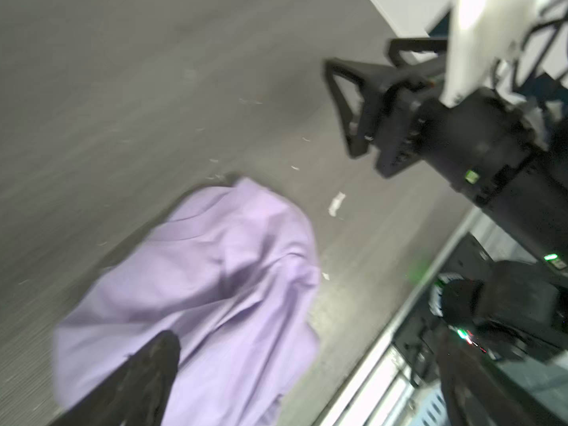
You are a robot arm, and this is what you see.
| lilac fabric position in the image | column 210, row 281 |
